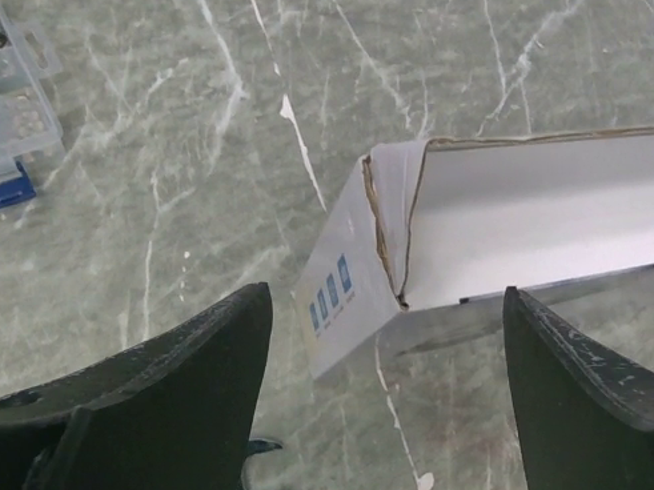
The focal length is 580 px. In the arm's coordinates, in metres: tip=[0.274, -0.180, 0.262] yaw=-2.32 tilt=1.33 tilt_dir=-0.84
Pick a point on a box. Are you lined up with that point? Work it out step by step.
Box: pixel (574, 215)
Going straight down, the gripper lands at: (273, 411)
Error right in the picture ≈ 0.089 m
Error up in the picture ≈ 0.057 m
Picture right, in the arm's axes = (cos(yaw), sin(yaw)) = (cos(-2.32), sin(-2.32)) = (-0.681, -0.732)
Picture up, in the arm's axes = (-sin(yaw), cos(yaw)) = (0.732, -0.681)
Move = error right × picture right + error up × picture up = 0.089 × (-0.681, -0.732) + 0.057 × (0.732, -0.681) = (-0.019, -0.104) m
Goal = tip + move = (0.274, -0.180) + (-0.019, -0.104) = (0.255, -0.284) m
Length of the move = √((-0.019)² + (-0.104)²) = 0.106 m
Lined up (within 0.02 m)? 0.106 ≥ 0.02, so no
